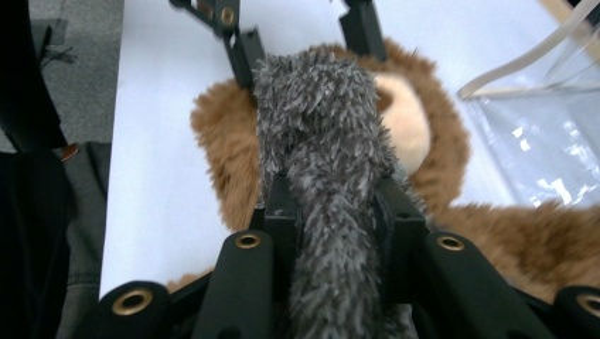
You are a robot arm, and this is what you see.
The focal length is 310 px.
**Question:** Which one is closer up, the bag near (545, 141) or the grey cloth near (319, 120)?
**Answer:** grey cloth

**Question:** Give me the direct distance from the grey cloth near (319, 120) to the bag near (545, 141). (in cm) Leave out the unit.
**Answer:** 29.3

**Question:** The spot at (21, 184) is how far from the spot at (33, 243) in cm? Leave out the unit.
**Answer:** 7.2

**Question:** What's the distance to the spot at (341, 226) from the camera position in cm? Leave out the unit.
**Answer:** 7.4

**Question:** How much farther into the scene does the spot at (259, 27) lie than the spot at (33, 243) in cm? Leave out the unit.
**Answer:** 5.9

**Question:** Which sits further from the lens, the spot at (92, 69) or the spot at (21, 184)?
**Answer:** spot at (92, 69)

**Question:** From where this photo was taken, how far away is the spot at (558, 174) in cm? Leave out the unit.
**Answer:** 26.4

